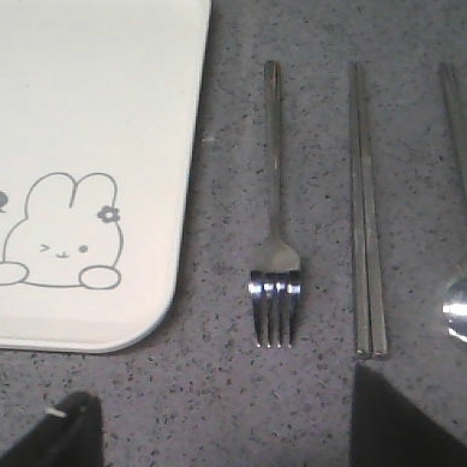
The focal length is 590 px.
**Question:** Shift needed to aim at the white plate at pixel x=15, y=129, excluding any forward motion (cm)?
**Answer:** left: 12.2; up: 2.6

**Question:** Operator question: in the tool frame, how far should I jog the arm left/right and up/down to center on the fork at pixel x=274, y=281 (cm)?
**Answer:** right: 2.3; down: 3.5

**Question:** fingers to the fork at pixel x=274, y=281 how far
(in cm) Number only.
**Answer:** 17.1

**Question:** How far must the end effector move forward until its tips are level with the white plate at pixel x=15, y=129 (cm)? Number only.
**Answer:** 24.9

